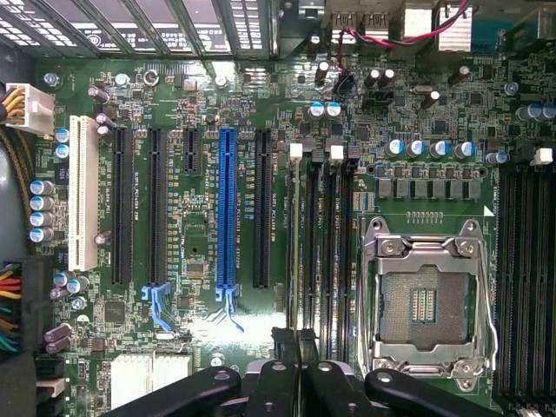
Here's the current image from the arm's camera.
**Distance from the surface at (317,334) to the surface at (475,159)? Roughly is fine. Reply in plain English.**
Roughly 140 millimetres in a straight line.

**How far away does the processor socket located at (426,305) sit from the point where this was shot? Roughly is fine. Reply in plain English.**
The depth is 200 millimetres.

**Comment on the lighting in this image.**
The board is well lit overall, with a bright glare near the bottom centre.

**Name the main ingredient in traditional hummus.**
Chickpeas.

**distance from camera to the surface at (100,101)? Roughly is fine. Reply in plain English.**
198 millimetres from the camera.

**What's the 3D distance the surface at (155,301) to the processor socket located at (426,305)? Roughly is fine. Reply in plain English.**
Just about 156 millimetres.

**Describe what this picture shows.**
A green computer motherboard inside a metal case is seen from above, with a black gripper reaching in from the bottom edge near the memory slots.

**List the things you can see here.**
A green motherboard, a processor socket, memory slots, black, blue and white expansion slots, capacitors, coloured cables and a black gripper.

